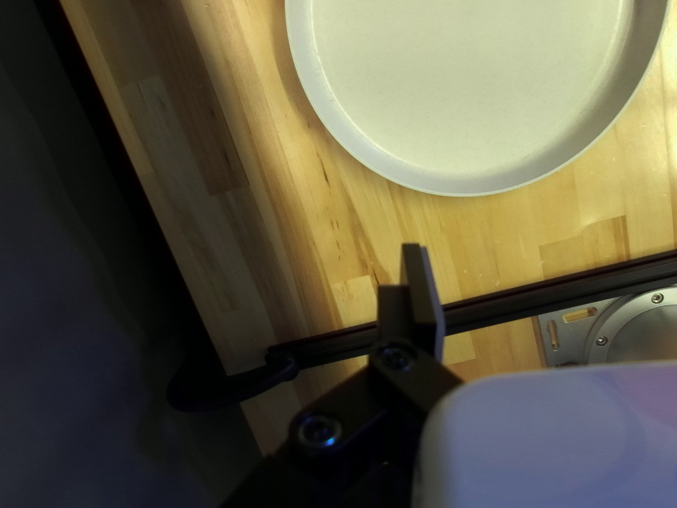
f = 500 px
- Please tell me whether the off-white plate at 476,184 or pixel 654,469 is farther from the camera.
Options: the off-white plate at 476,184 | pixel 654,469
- the off-white plate at 476,184
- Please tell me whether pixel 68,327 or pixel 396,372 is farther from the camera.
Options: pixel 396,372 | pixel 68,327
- pixel 68,327
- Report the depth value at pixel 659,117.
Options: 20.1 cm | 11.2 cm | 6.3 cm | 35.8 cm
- 35.8 cm
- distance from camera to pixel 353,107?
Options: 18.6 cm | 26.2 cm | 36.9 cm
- 36.9 cm
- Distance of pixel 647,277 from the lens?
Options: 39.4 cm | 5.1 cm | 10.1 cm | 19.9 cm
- 39.4 cm
